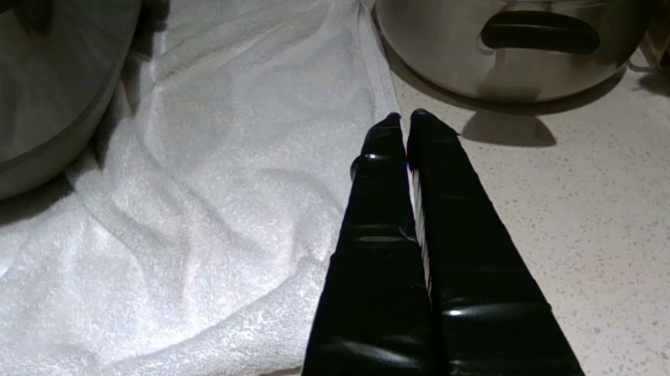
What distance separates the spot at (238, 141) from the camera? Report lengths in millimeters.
Depth: 440 mm.
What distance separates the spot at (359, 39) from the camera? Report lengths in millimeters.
Depth: 530 mm.
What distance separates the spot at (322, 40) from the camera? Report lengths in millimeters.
Depth: 529 mm.
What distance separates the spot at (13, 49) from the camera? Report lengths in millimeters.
Depth: 313 mm.
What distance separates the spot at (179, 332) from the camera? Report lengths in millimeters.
Depth: 336 mm.
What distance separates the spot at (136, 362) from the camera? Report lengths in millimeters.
Depth: 315 mm.
